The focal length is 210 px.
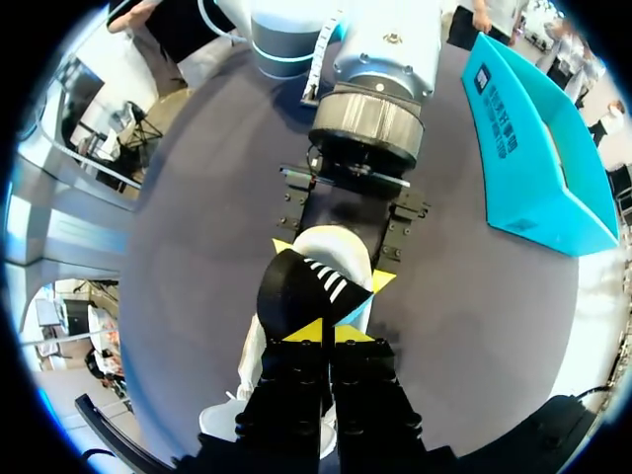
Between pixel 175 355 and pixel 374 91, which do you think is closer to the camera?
pixel 374 91

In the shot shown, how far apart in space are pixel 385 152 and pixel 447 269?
19.2 centimetres

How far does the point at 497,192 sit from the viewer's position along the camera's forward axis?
0.208m

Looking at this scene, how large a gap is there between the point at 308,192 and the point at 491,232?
0.251 m

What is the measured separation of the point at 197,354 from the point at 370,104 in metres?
0.350

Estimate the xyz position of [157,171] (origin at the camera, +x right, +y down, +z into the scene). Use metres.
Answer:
(-0.353, -0.147, 0.298)

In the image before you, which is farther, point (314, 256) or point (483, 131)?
point (483, 131)

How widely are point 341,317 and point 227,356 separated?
221mm

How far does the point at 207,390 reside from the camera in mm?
218

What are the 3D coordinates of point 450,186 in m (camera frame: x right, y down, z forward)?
(0.165, -0.078, 0.243)

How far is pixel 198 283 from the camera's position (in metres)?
0.248

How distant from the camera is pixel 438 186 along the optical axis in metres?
0.245

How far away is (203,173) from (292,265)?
274mm

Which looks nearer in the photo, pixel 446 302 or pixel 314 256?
pixel 314 256

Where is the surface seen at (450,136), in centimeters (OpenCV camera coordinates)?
(19.1, -16.8, 25.7)

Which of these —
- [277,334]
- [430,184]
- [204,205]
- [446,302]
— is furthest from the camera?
[204,205]

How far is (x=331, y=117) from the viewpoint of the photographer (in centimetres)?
9.2

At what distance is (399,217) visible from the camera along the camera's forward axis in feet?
0.560

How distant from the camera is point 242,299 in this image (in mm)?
240

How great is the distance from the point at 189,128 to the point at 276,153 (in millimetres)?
244

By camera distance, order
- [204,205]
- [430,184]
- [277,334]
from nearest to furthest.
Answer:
[277,334], [430,184], [204,205]

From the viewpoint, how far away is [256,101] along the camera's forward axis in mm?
301

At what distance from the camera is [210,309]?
0.241m
